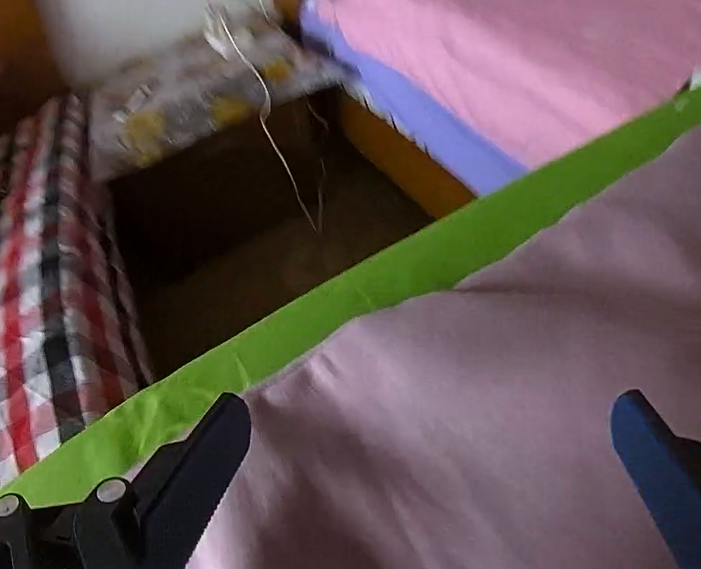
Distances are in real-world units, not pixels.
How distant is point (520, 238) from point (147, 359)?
623mm

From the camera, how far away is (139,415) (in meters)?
0.18

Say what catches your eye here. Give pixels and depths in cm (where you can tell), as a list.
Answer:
- pink sheet [578, 42]: 52.5 cm
- pale mauve pants [578, 377]: 14.3 cm
- small covered nightstand [200, 92]: 77.4 cm
- checked cover [22, 270]
- bright green mat [421, 248]: 21.5 cm

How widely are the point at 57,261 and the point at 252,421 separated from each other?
0.56m

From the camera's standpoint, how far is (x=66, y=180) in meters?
0.66

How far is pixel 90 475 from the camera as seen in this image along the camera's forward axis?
165 mm

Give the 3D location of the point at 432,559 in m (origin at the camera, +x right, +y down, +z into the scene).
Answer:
(0.023, 0.091, 0.124)

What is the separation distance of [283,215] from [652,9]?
0.99 m

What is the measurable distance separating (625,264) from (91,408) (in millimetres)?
498

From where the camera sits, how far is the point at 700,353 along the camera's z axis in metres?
0.13

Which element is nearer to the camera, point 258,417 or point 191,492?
point 191,492

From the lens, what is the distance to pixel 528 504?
0.13 meters

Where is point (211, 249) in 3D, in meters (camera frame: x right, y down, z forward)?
(-0.339, -0.082, 1.030)

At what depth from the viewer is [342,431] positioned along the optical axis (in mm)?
153

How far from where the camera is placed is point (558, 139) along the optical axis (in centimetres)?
49.9

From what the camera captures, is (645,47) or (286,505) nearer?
(286,505)

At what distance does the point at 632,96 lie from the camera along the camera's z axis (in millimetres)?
432

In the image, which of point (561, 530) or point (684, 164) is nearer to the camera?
point (561, 530)
